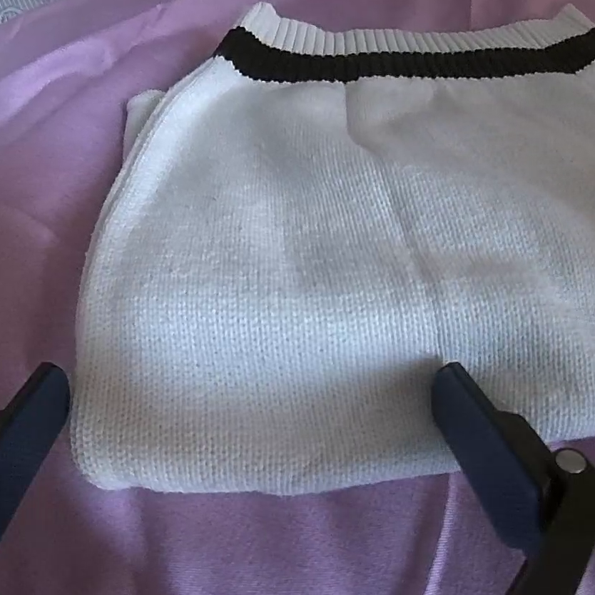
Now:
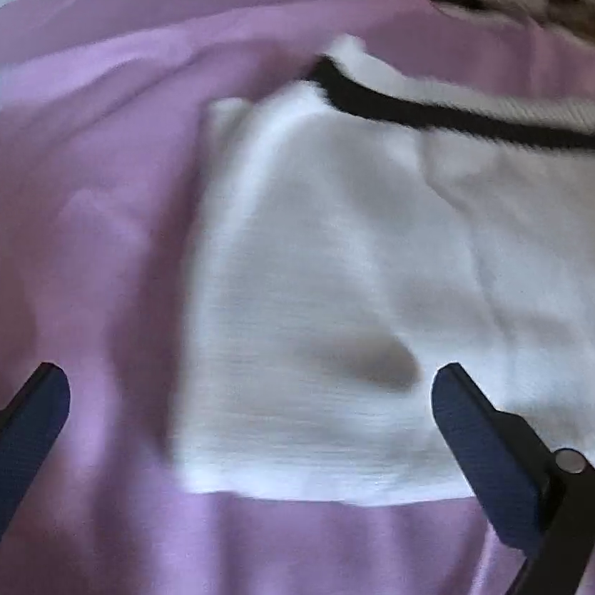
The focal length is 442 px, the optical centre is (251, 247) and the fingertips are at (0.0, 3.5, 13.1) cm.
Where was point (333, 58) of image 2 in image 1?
[247, 28]
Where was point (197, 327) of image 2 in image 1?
[88, 320]
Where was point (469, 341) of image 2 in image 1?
[385, 298]
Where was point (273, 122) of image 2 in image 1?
[180, 103]
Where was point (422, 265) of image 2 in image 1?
[333, 221]
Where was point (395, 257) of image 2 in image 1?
[302, 217]
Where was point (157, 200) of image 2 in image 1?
[75, 205]
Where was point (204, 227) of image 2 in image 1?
[104, 220]
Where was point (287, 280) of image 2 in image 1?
[180, 258]
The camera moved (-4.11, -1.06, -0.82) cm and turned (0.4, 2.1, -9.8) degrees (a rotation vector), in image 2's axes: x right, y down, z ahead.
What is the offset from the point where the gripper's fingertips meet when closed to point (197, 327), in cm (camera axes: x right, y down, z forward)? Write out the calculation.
Same point in image 1: (88, 320)
Lens distortion: too large to triangulate
Depth ~ 13.6 cm
Right of the camera = (x - centre x) * depth / focal length = (197 - 251) * 13.6 / 442 = -1.7 cm
Down from the camera = (y - centre y) * depth / focal length = (327 - 247) * 13.6 / 442 = 2.5 cm
Offset = (right, down, depth) - fingertips = (-1.7, 2.5, 13.6) - (0.0, 3.5, 13.1) = (-1.7, -1.0, 0.5) cm
Between the fingers? maybe
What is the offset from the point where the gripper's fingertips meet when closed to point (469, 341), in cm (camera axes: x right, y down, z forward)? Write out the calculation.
Same point in image 1: (385, 298)
Lens distortion: too large to triangulate
Depth ~ 13.7 cm
Right of the camera ~ 7.6 cm
Down from the camera ~ 3.3 cm
Offset = (right, down, depth) - fingertips = (7.6, 3.3, 13.7) - (0.0, 3.5, 13.1) = (7.6, -0.2, 0.6) cm
Between the fingers? no
